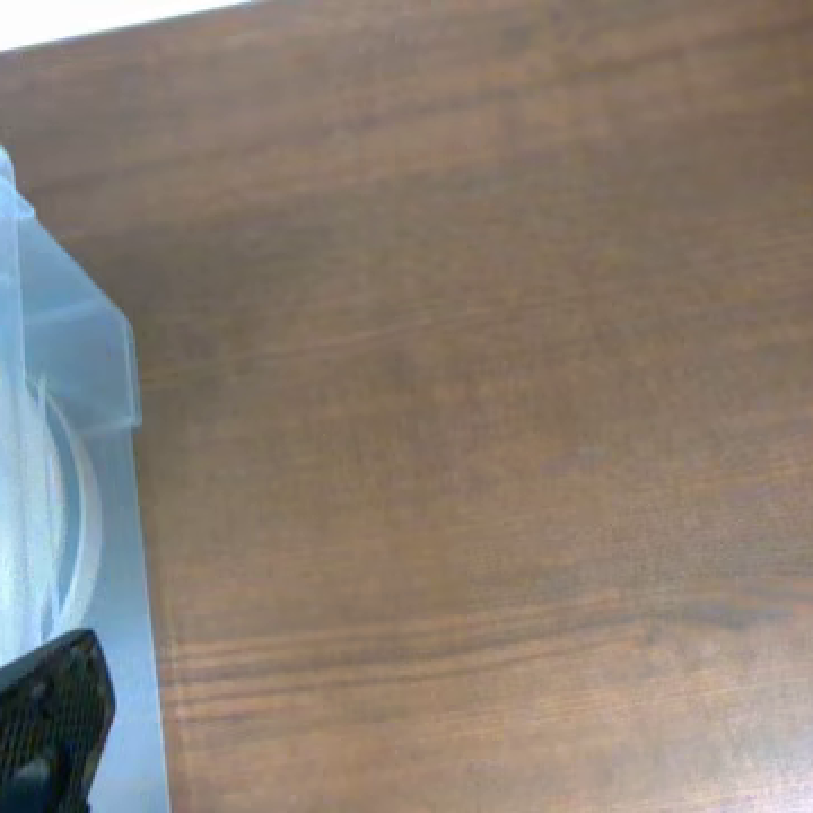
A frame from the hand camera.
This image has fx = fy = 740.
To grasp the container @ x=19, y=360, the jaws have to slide left.
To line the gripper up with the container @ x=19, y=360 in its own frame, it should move 6.4in left and 1.0in down.
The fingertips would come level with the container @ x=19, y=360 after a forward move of 6.9in.
